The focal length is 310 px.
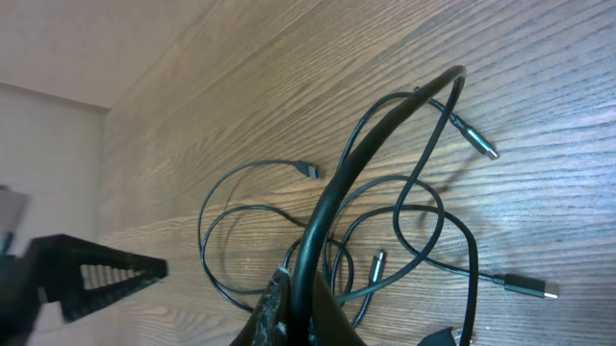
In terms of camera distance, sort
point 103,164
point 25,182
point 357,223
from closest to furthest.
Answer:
point 357,223, point 25,182, point 103,164

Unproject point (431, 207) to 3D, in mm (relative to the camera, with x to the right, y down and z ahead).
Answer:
(106, 30, 262)

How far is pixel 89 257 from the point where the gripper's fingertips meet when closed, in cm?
19.4

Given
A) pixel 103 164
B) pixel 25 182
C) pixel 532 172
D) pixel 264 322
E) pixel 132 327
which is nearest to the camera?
pixel 264 322

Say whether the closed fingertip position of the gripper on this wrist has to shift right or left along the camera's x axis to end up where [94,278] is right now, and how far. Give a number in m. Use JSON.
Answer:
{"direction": "left", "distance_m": 0.153}

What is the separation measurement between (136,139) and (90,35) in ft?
0.80

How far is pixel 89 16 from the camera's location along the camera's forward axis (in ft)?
1.93

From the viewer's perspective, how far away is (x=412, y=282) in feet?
0.87

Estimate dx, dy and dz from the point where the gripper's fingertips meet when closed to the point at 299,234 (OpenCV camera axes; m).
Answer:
(-0.006, 0.037, 0.264)

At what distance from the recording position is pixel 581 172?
19.9 centimetres

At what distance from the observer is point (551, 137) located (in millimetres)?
211

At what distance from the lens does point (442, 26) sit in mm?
272

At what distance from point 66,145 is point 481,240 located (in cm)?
107.1

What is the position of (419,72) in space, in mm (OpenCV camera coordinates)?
(103, -90, 282)

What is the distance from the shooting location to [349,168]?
85 mm

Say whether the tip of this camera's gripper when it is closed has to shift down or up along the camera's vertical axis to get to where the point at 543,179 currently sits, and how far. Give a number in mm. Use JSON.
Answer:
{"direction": "up", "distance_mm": 29}

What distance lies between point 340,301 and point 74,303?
221 millimetres

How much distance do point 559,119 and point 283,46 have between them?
31.8 cm

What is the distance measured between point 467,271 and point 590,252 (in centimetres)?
7.5

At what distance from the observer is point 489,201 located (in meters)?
0.23

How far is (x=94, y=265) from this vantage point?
0.727 feet

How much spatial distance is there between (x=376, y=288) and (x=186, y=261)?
371 millimetres

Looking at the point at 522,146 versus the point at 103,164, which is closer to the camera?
the point at 522,146

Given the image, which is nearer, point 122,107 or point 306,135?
point 306,135

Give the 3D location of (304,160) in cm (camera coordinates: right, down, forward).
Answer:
(-0.1, -1.3, 36.8)

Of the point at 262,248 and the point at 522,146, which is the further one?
the point at 262,248

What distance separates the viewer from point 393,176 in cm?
28.8
